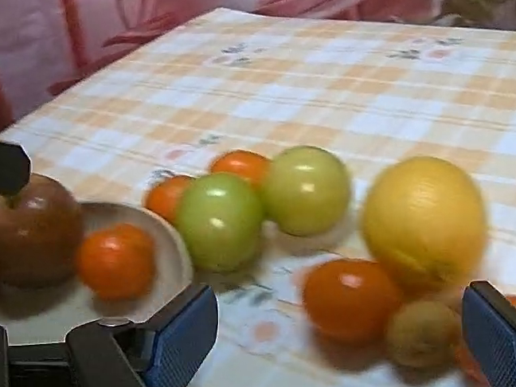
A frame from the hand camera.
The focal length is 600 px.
Input: If the image centre were the origin and the x-axis pointed left, would the kiwi's x value be positive or negative?
(A) negative
(B) positive
Output: A
Input: If the kiwi were pushed a little toward the right edge of the frame, would it get farther from the centre?
(A) yes
(B) no
Output: A
